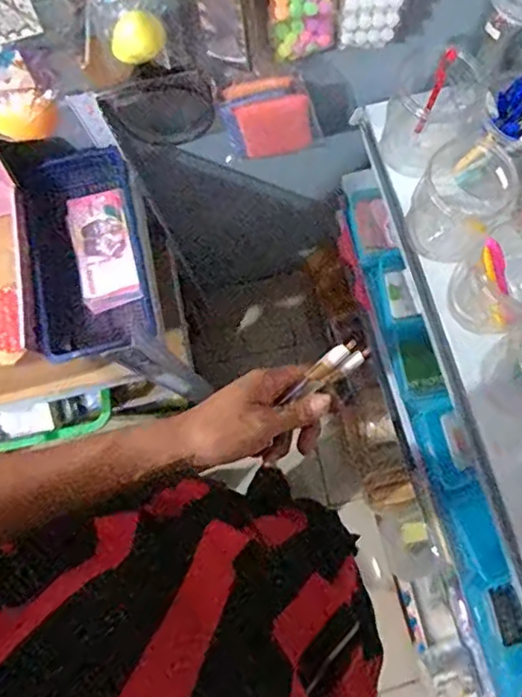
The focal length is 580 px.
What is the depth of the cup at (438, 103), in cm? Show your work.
Edges: (463, 50), (390, 168)
Physical size ≈ 17.0 cm
Size in the image = sqrt((463 - 390)^2 + (168 - 50)^2) = 139 px
Distance = focal length * physical size / size in the image = 580 * 17.0 / 139 = 70.9 cm
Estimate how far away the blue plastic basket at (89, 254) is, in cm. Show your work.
Edges: (72, 152), (102, 356)
Physical size ≈ 25.8 cm
Size in the image = sqrt((102 - 72)^2 + (356 - 152)^2) = 206 px
Distance = focal length * physical size / size in the image = 580 * 25.8 / 206 = 72.6 cm
